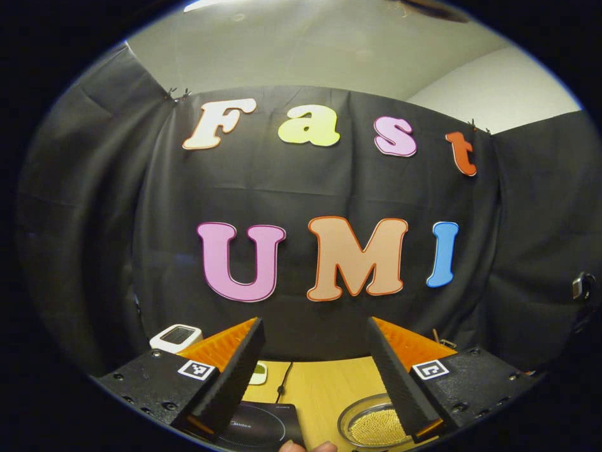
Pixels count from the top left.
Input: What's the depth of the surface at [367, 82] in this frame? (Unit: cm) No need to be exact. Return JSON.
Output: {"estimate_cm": 155}
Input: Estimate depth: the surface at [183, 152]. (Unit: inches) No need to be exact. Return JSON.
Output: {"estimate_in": 26}
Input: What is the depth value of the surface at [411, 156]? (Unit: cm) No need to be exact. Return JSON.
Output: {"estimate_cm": 67}
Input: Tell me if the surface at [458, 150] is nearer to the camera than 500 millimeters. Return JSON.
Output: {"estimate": false}
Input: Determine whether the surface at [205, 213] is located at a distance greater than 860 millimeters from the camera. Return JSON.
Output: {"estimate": false}
